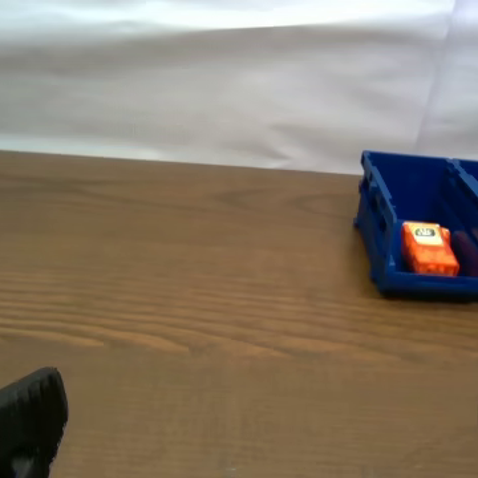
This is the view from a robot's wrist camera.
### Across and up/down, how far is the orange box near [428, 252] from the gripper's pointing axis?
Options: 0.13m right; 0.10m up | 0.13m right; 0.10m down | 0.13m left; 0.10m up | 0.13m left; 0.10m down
0.13m right; 0.10m down

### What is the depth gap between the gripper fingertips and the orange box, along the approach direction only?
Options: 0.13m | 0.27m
0.27m

